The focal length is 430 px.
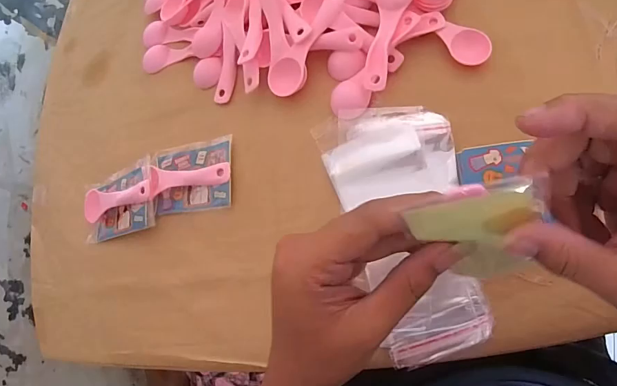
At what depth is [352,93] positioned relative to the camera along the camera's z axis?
1.166 feet

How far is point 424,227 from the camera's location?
0.189 metres

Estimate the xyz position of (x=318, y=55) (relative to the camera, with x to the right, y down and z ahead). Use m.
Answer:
(0.006, -0.127, 0.381)

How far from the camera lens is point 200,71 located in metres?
0.424

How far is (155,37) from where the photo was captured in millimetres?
458

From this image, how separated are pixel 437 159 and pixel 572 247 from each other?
6.80 inches

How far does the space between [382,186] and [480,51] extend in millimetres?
146

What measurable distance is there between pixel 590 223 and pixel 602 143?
5.7 centimetres

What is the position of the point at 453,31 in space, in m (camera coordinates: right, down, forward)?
(0.121, -0.146, 0.339)

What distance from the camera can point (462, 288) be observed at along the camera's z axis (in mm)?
300

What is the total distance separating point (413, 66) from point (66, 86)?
46.4 cm

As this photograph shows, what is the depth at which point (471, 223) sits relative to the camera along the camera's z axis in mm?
184

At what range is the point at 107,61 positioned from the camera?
500 millimetres

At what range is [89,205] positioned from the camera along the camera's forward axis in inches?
17.30

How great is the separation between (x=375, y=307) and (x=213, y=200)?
230 millimetres

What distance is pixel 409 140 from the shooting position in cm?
33.1

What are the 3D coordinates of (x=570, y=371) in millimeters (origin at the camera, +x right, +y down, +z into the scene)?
(291, 201, 381)
